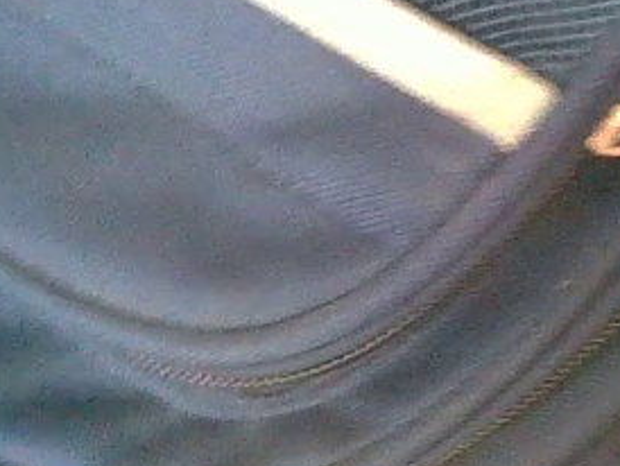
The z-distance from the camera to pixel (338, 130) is 121 millimeters.
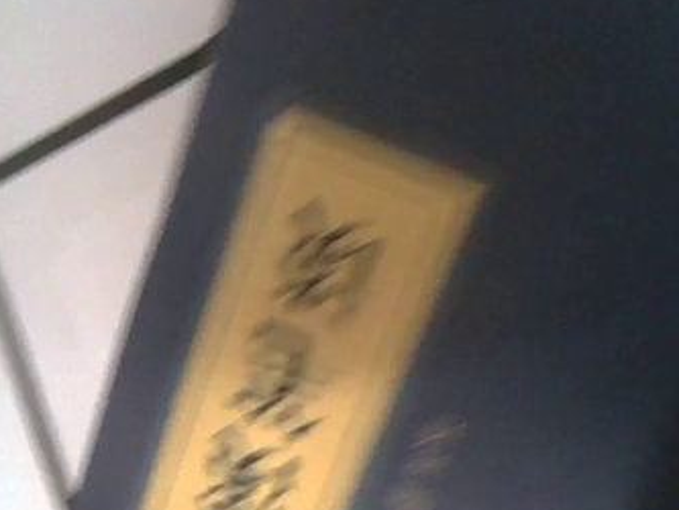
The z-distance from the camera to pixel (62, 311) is 145 millimeters.
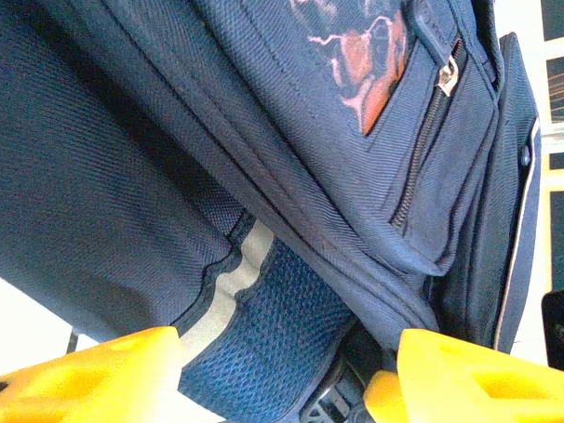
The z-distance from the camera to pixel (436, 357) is 74 millimeters.
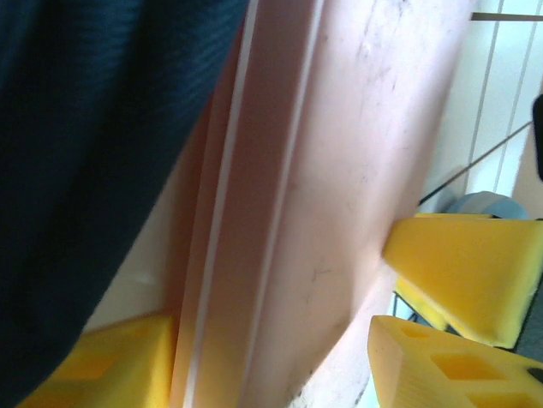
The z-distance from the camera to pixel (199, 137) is 72 millimeters.
